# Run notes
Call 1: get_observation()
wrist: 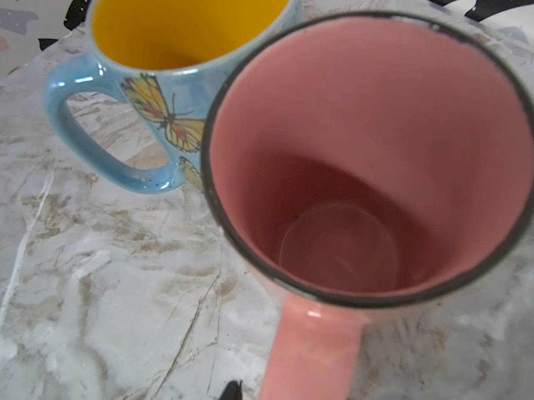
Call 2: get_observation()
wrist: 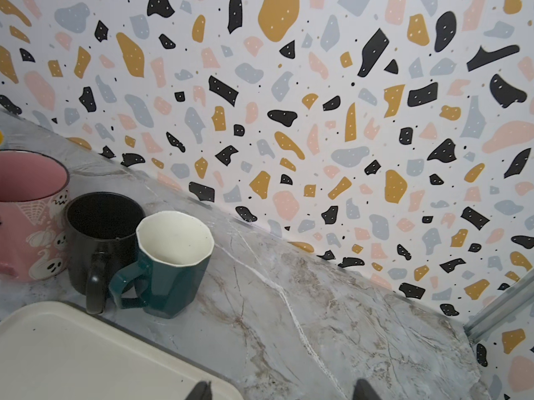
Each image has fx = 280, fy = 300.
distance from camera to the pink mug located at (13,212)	267 millimetres.
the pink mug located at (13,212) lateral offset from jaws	252 millimetres to the left.
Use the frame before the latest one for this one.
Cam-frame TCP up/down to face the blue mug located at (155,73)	Up.
